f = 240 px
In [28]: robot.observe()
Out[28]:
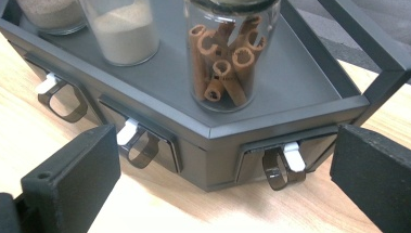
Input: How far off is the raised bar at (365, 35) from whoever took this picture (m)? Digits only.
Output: 0.157
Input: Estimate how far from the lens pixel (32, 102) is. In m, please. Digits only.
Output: 0.335
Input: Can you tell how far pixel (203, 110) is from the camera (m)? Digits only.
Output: 0.184
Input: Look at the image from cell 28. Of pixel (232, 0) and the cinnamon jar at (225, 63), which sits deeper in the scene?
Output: cinnamon jar at (225, 63)
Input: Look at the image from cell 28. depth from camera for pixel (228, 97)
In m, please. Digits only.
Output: 0.169
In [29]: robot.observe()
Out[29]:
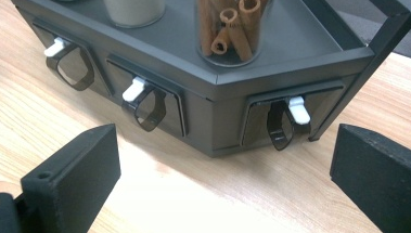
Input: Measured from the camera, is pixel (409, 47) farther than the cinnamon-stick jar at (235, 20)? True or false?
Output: true
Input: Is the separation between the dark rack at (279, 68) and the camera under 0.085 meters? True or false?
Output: false
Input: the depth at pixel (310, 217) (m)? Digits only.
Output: 0.227
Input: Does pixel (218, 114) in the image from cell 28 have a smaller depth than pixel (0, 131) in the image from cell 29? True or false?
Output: true
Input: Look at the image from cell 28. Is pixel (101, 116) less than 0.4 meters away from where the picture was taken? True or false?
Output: true
